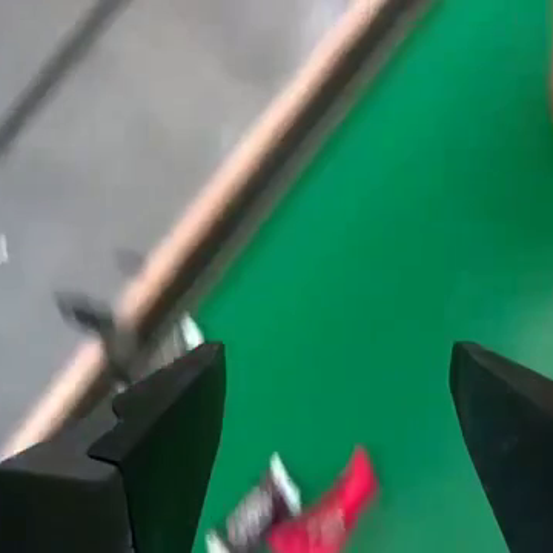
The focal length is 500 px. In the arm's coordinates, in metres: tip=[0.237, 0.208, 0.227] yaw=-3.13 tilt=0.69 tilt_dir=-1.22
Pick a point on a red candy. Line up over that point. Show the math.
Red candy: pixel (320, 507)
Spot straight below the gripper: (412, 411)
Gap right in the image ≈ -0.061 m
Gap up in the image ≈ -0.059 m
Image right, in the arm's axes = (cos(yaw), sin(yaw)) = (cos(-3.13), sin(-3.13)) = (-1.000, -0.012)
Image up, in the arm's axes = (-sin(yaw), cos(yaw)) = (0.012, -1.000)
Move = gap right · image right + gap up · image up = -0.061 · (-1.000, -0.012) + (-0.059) · (0.012, -1.000) = (0.060, 0.060) m
New position = tip + move = (0.237, 0.208) + (0.060, 0.060) = (0.297, 0.268) m
Length of the move = √(0.060² + 0.060²) = 0.085 m
Already lined up (within 0.02 m)? 0.085 ≥ 0.02, so no
